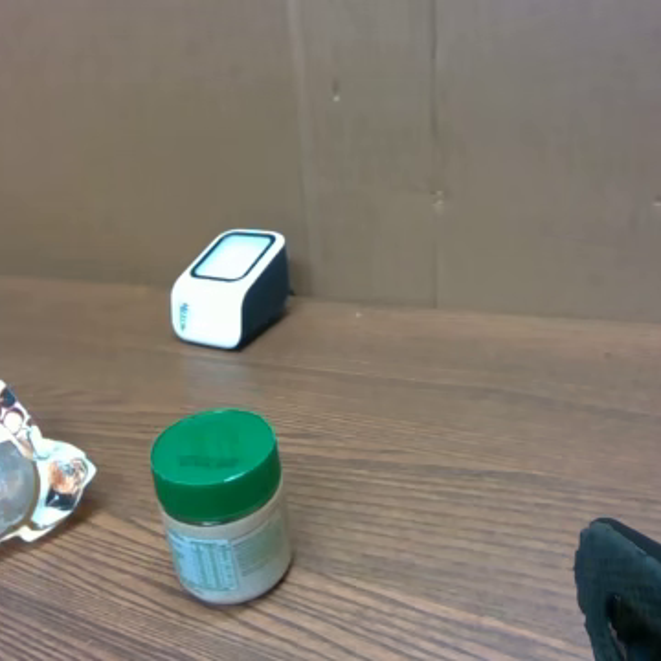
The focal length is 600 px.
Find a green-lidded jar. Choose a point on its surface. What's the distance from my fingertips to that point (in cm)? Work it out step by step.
Where the fingertips would meet: pixel (290, 546), depth ~ 9.5 cm
Green-lidded jar: pixel (213, 452), depth ~ 30.5 cm
Forward = object depth - fingertip depth = 30.5 - 9.5 = 21.0 cm
Right of the fingertips ~ -4.0 cm
Down from the fingertips ~ 2.9 cm
Straight-line distance = sqrt(forward**2 + right**2 + down**2) = sqrt(21.0**2 + (-4.0)**2 + 2.9**2) = 21.6 cm
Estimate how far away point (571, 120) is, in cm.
52.2
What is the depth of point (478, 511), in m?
0.362
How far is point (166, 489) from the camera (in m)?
0.293
